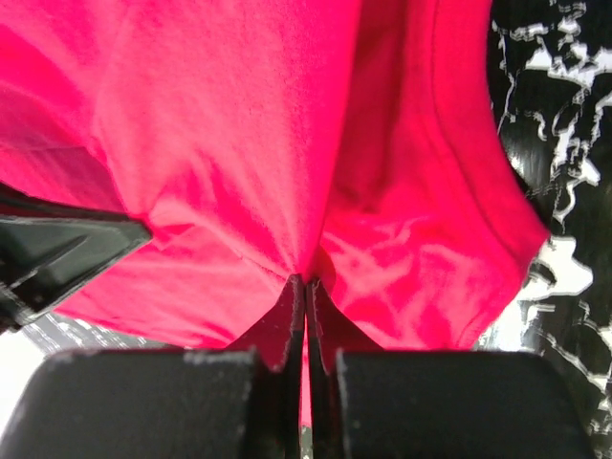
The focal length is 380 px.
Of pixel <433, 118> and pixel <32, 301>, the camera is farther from pixel <32, 301>.
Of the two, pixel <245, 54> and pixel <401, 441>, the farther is pixel <245, 54>.
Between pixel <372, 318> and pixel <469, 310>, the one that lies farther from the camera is pixel <372, 318>.
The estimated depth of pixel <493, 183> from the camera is 5.7 inches.
